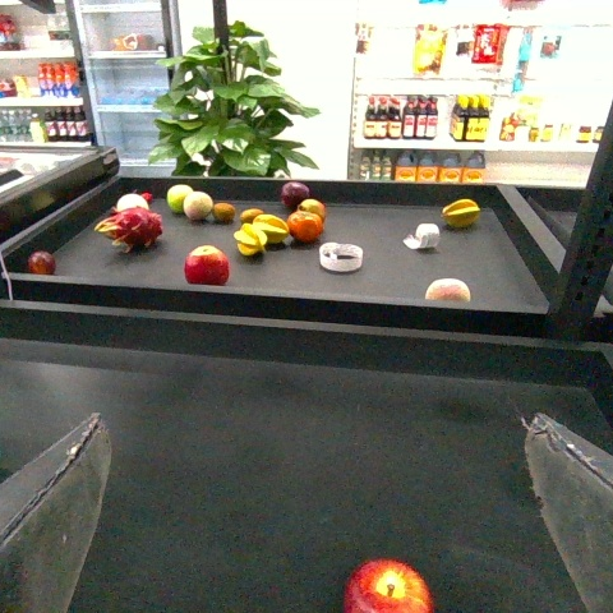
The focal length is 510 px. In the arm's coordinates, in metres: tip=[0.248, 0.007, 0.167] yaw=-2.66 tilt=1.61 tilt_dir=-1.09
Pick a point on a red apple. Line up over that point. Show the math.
Red apple: at (388, 589)
Spot straight below the gripper: below the image
Error right in the image ≈ 0.091 m
Error up in the image ≈ 0.209 m
Image right, in the arm's axes = (cos(yaw), sin(yaw)) = (cos(-2.66), sin(-2.66)) = (-0.886, -0.463)
Image up, in the arm's axes = (-sin(yaw), cos(yaw)) = (0.463, -0.886)
Move = error right × image right + error up × image up = 0.091 × (-0.886, -0.463) + 0.209 × (0.463, -0.886) = (0.016, -0.227) m
Target = tip + move = (0.248, 0.007) + (0.016, -0.227) = (0.264, -0.220) m
Distance to move = √(0.016² + (-0.227)²) = 0.228 m
Lined up before moving (within 0.02 m)? 0.228 ≥ 0.02, so no
